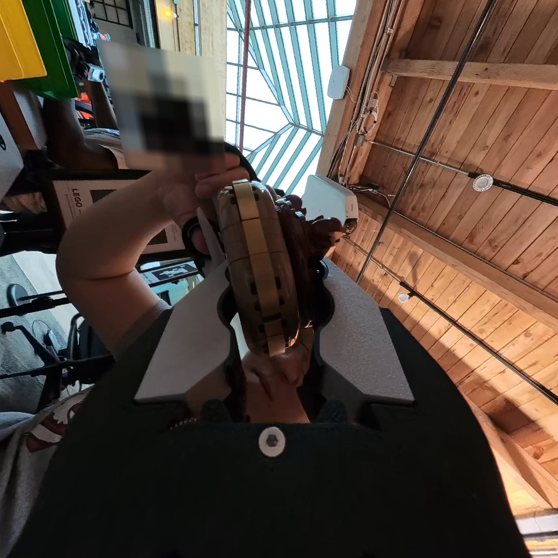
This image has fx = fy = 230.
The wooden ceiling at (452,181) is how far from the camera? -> Estimated at 2.1m.
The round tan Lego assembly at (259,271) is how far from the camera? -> Estimated at 0.1m.
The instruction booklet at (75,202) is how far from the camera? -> Estimated at 0.6m.
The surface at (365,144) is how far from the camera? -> Estimated at 2.7m.
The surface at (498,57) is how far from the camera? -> Estimated at 1.7m.
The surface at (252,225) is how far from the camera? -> Estimated at 0.1m.
